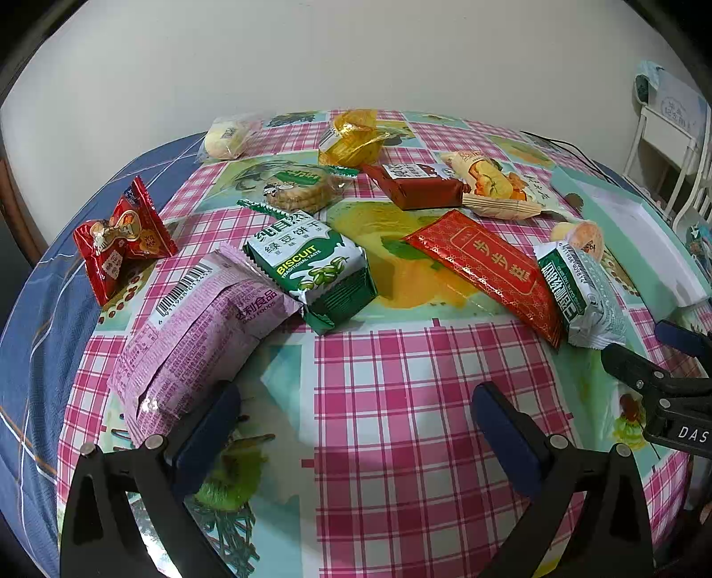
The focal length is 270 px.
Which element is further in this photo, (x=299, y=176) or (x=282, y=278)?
(x=299, y=176)

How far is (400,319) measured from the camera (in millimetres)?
136

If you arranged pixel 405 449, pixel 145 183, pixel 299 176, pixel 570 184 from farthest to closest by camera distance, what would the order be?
pixel 145 183, pixel 570 184, pixel 299 176, pixel 405 449

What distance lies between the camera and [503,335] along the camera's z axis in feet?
0.419

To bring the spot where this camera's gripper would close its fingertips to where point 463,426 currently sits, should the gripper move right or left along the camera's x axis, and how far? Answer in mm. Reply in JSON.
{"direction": "right", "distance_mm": 46}

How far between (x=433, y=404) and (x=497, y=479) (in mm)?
45

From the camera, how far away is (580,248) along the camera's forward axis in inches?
5.58

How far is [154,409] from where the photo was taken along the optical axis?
74 millimetres

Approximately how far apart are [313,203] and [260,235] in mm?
61

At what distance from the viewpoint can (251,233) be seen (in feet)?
0.595

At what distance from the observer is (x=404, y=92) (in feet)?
1.258

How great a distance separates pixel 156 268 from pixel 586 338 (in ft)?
0.932

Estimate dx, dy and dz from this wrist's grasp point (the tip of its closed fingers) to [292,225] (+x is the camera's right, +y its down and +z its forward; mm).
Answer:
(-34, -78, 12)

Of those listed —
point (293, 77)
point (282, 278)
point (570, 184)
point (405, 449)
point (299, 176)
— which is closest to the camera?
point (405, 449)

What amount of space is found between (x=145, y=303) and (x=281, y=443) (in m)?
0.130

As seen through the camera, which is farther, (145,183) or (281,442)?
(145,183)

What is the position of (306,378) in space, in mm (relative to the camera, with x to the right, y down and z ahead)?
(-21, 32, 116)

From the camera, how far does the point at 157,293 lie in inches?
5.78

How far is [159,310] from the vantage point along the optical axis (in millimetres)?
97

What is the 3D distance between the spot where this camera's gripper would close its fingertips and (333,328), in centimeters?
2.6

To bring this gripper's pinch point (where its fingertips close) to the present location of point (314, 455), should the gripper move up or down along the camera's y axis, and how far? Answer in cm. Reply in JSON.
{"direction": "down", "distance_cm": 2.4}

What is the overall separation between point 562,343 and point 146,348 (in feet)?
0.679

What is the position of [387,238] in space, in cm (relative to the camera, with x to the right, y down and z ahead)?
(2.2, -4.4, 17.6)

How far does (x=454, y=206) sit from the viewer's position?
8.02 inches

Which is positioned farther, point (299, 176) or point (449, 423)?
point (299, 176)

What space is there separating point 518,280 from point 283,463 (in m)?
0.153

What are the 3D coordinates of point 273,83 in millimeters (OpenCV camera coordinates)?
(-148, -406, 360)
